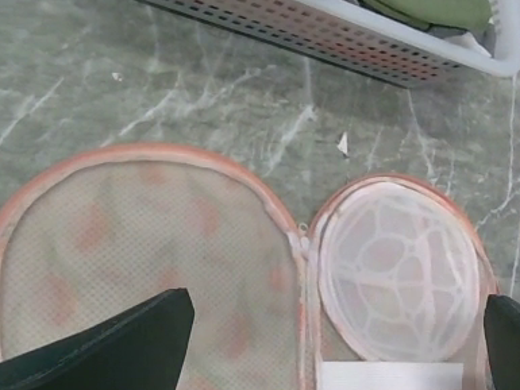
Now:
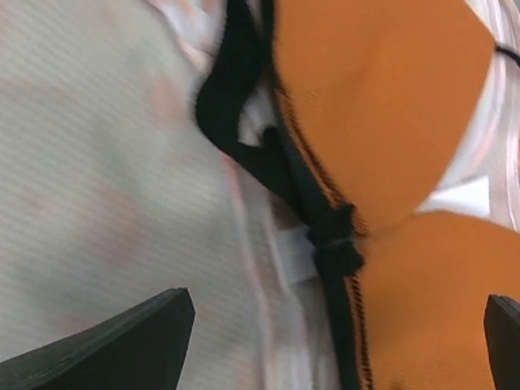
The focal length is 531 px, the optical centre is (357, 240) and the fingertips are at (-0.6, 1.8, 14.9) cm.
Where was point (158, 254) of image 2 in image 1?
[252, 359]
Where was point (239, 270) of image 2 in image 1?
[294, 379]
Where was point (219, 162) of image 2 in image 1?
[296, 315]
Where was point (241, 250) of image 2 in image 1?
[298, 367]
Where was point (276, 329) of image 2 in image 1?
out of view
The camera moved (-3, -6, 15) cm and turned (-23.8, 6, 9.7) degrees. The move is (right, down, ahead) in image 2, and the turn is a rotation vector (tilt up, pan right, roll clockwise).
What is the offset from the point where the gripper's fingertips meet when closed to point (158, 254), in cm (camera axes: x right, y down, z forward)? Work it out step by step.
Same point in image 1: (252, 359)
Lens distortion: small
Corrected for the turn = (252, 359) rotated by (23.8, -6, -9.7) degrees = (197, 157)
Parallax in y = 157 - 254 = -97 px
Pixels from centre = 157 - 240 = -83 px
Depth = (focal length · move down - pixels from centre · move ahead) / parallax = (531 · (-6) - (-83) · 15) / (-97) = (-3186 - (-1245)) / (-97) = -1941 / (-97) = 20.0 cm
Right of the camera = (x - centre x) · depth / focal length = (158 - 357) · 20.0 / 531 = -7.5 cm
Down from the camera = (y - centre y) · depth / focal length = (254 - 240) · 20.0 / 531 = 0.5 cm
Offset = (right, down, depth) - fingertips = (-7.5, 0.5, 20.0) - (-0.6, 1.8, 14.9) = (-6.9, -1.3, 5.1) cm
If I closed now, would that point be between the fingertips? no
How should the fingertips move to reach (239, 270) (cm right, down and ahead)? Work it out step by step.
Same point in image 1: (294, 379)
Lens distortion: small
Corrected for the turn = (294, 379) rotated by (23.8, -6, -9.7) degrees = (244, 169)
Parallax in y = 169 - 270 = -101 px
Pixels from centre = 169 - 240 = -71 px
Depth = (focal length · move down - pixels from centre · move ahead) / parallax = (531 · (-6) - (-71) · 15) / (-101) = (-3186 - (-1065)) / (-101) = -2121 / (-101) = 21.0 cm
Right of the camera = (x - centre x) · depth / focal length = (239 - 357) · 21.0 / 531 = -4.7 cm
Down from the camera = (y - centre y) · depth / focal length = (270 - 240) · 21.0 / 531 = 1.2 cm
Offset = (right, down, depth) - fingertips = (-4.7, 1.2, 21.0) - (-0.6, 1.8, 14.9) = (-4.1, -0.6, 6.1) cm
If I closed now, would that point be between the fingertips? no
